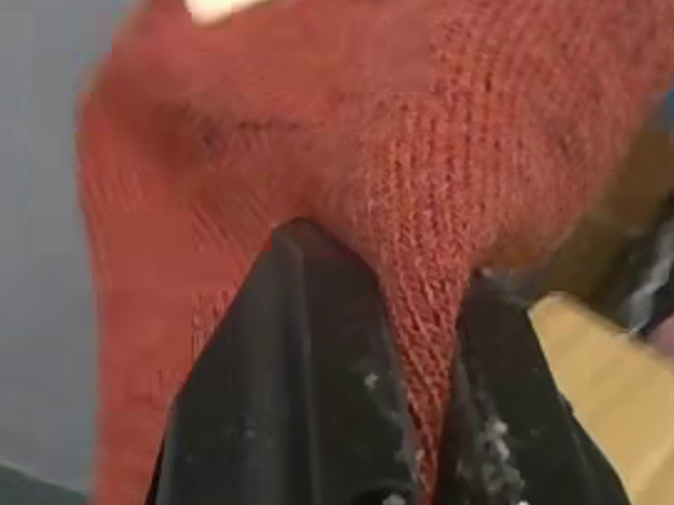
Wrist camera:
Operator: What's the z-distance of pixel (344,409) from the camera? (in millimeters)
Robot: 65
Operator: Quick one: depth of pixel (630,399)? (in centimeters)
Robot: 54.0
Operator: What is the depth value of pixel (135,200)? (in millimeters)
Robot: 126
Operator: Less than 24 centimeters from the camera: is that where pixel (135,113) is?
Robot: Yes
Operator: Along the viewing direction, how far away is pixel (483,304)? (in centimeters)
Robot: 7.6
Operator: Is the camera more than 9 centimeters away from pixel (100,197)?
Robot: Yes
